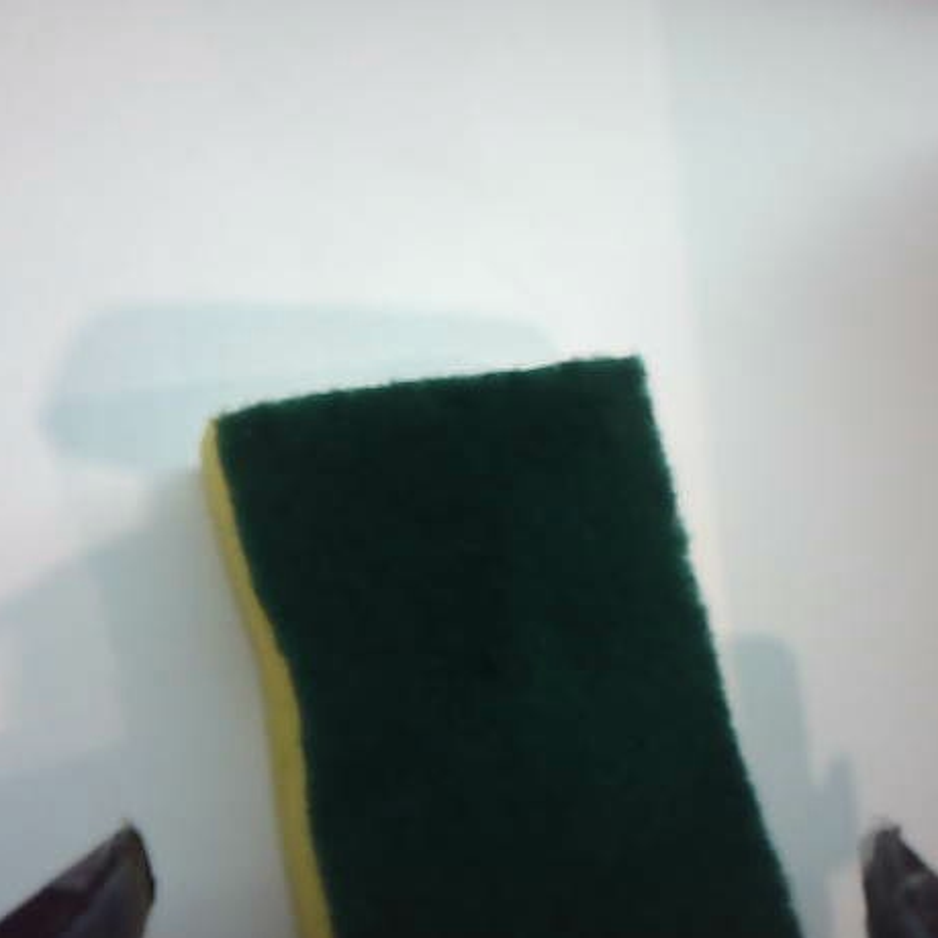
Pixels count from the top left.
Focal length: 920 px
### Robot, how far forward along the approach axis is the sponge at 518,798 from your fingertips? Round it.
3 centimeters in the pointing direction.

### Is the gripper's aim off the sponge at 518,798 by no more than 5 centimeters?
yep

